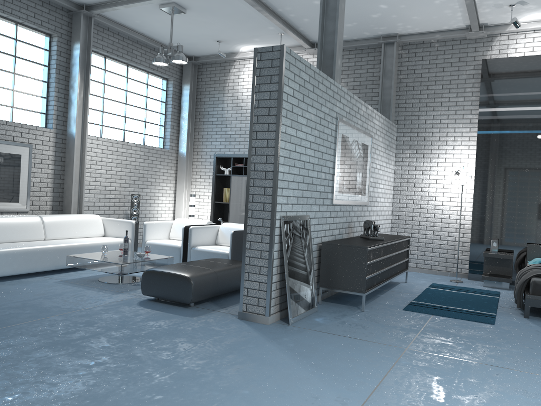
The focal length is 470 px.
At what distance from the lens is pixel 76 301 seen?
15.2ft

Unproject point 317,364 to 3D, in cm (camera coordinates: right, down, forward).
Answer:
(33, 112, 326)

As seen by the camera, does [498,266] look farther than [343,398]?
Yes

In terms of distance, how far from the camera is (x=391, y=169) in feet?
26.1

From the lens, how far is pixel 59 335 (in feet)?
11.7

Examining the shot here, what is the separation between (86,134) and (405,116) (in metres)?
5.34

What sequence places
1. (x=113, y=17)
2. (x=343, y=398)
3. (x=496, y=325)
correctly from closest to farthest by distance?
(x=343, y=398), (x=496, y=325), (x=113, y=17)

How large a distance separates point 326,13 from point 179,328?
13.0ft

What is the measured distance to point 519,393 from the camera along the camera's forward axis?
2951 mm

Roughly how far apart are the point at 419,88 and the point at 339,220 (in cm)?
353

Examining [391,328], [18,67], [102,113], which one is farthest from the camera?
[102,113]

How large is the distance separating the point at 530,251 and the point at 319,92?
169 inches

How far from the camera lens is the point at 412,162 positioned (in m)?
8.02

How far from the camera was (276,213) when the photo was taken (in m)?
4.20

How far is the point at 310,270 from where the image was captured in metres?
4.75

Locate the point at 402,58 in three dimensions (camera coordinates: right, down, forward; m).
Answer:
(2.29, -2.49, 8.12)

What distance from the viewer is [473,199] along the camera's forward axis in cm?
744

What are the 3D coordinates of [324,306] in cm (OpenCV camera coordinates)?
(57, 111, 502)

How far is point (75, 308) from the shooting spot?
437 cm

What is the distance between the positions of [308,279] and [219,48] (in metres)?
6.09

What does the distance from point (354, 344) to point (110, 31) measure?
7.06m

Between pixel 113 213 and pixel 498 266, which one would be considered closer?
pixel 498 266

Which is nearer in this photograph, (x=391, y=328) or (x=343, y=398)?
(x=343, y=398)
